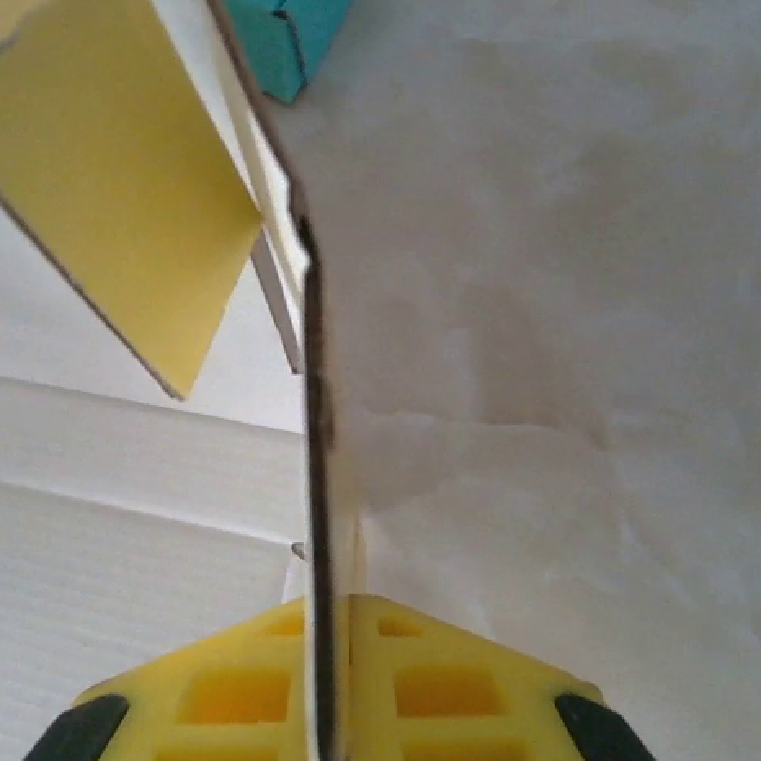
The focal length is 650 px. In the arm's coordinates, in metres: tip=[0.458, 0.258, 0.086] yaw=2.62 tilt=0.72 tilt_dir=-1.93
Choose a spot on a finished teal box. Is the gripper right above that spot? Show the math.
Finished teal box: pixel (288, 26)
Where the gripper would land: (378, 597)
Error right in the picture: about -0.020 m
Error up in the picture: about 0.147 m
Picture right, in the arm's axes = (cos(yaw), sin(yaw)) = (cos(2.62), sin(2.62)) = (-0.867, 0.498)
Picture up, in the arm's axes = (-sin(yaw), cos(yaw)) = (-0.498, -0.867)
Move = error right * picture right + error up * picture up = -0.020 * (-0.867, 0.498) + 0.147 * (-0.498, -0.867) = (-0.056, -0.137) m
Target = tip + move = (0.458, 0.258) + (-0.056, -0.137) = (0.402, 0.121) m
Length of the move = sqrt((-0.056)^2 + (-0.137)^2) = 0.148 m
Lined up (within 0.02 m)? 0.148 >= 0.02, so no
